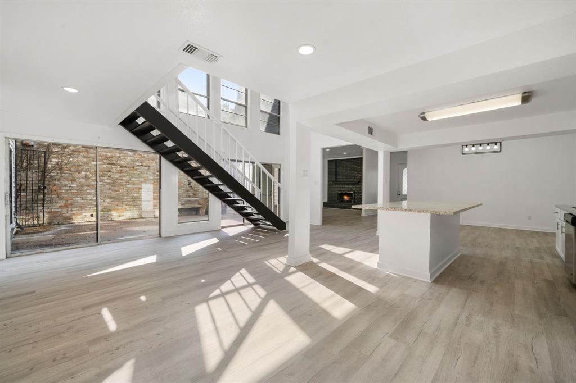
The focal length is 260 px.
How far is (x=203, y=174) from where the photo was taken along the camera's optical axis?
5.56 metres

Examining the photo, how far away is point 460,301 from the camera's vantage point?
2.67 m

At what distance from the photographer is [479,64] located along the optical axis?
227 cm

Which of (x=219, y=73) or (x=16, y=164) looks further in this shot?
(x=16, y=164)

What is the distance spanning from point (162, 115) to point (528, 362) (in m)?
5.16

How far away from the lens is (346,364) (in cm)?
171

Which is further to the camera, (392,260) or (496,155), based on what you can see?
(496,155)

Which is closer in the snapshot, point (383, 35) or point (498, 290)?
point (383, 35)

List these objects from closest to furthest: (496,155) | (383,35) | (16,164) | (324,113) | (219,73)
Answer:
(383,35) < (219,73) < (324,113) < (16,164) < (496,155)

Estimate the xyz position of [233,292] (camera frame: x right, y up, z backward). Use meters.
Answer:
(-0.61, -1.12, -2.86)

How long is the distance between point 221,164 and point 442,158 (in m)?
6.77

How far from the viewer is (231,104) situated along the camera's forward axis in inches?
279

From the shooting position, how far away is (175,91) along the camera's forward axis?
5777 mm

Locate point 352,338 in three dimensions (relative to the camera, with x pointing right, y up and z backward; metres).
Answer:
(0.50, -1.15, -1.99)

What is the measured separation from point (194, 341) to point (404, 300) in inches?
81.0

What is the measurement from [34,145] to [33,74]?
2.77m

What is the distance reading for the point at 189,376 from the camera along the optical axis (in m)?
1.59

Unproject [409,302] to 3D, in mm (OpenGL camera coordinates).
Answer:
(1239, -1141, -2625)

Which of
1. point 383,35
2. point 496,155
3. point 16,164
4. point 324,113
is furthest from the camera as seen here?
point 496,155

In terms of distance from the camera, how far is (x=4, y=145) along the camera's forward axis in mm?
4090

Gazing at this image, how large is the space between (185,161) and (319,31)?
387 cm

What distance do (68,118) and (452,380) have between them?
20.4 feet

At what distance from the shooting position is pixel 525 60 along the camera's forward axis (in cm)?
205
